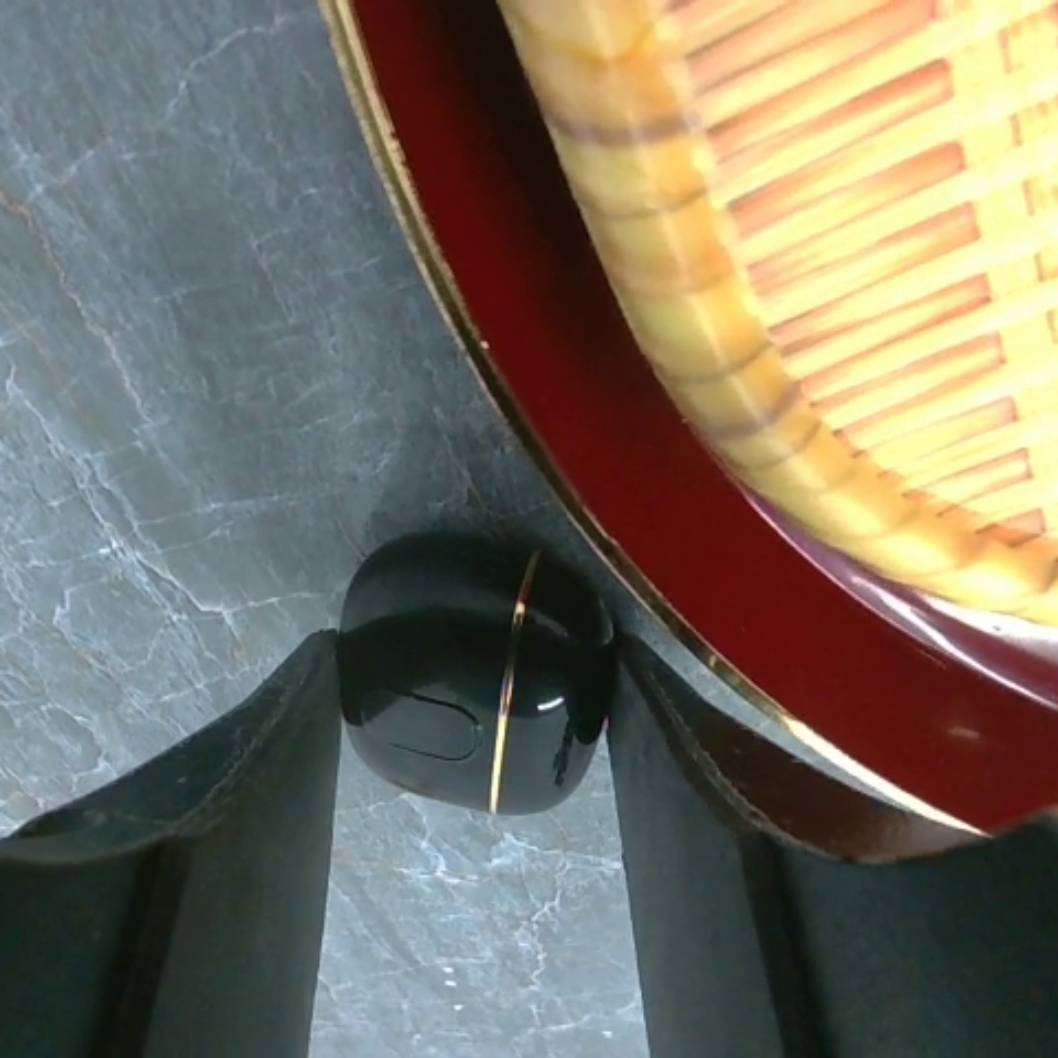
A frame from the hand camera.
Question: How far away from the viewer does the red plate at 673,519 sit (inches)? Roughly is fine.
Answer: 4 inches

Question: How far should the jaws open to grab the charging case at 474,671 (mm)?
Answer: 45 millimeters

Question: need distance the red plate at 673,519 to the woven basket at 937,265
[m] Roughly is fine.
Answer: 0.04 meters

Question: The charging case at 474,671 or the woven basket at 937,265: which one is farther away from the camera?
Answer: The charging case

